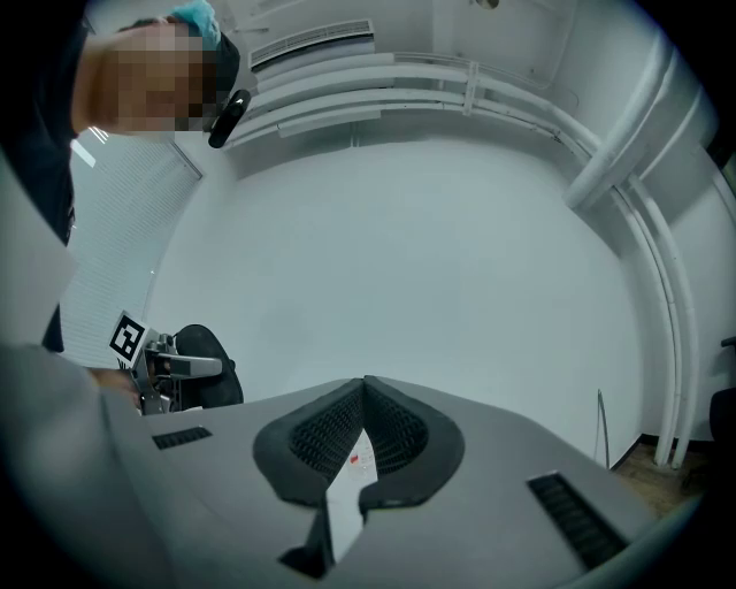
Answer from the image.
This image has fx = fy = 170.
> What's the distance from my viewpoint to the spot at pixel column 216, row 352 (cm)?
About 20.7 centimetres.
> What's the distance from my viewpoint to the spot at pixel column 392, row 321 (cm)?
About 68.4 centimetres.
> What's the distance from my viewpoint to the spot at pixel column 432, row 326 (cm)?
About 65.9 centimetres.
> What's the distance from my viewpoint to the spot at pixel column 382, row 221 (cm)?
About 86.0 centimetres.
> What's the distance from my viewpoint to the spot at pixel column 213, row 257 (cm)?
About 94.7 centimetres.
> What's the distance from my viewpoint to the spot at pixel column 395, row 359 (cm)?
About 63.5 centimetres.
